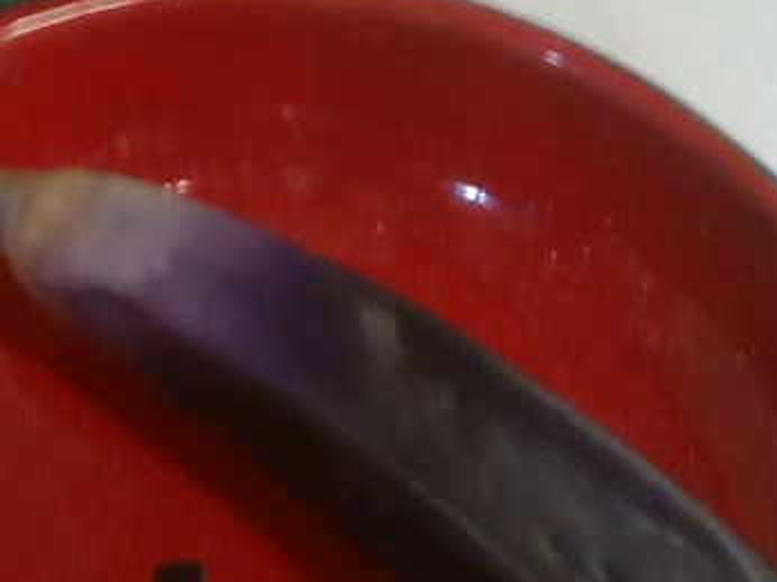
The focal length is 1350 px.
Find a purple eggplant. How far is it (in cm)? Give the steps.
Position in the image: (573, 567)
Endpoints: (353, 538), (502, 361)
Span in the image = sqrt((502 - 353)^2 + (538 - 361)^2) = 231 px
True span ≈ 4.0 cm
Depth = focal length * true span / span in the image = 1350 * 4.0 / 231 = 23.4 cm
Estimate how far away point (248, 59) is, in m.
0.277
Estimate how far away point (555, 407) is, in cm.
23.6
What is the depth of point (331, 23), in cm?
27.6
